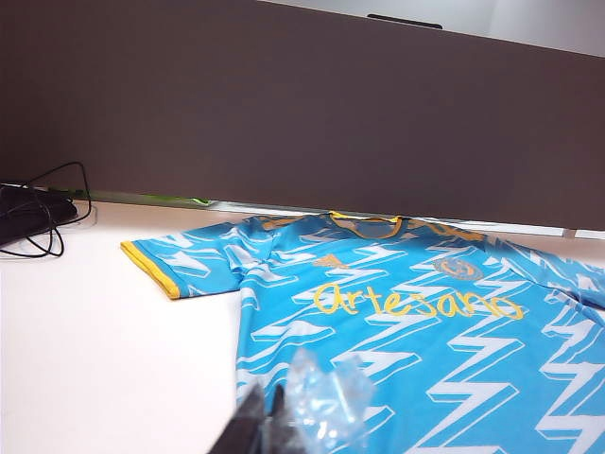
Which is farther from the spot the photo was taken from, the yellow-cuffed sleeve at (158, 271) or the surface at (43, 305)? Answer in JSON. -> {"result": "yellow-cuffed sleeve at (158, 271)"}
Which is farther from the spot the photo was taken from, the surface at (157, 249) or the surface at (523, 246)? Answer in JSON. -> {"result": "surface at (523, 246)"}
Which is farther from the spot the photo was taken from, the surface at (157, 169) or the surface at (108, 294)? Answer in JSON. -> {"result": "surface at (157, 169)"}
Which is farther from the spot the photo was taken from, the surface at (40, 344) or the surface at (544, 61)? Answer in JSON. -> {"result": "surface at (544, 61)"}
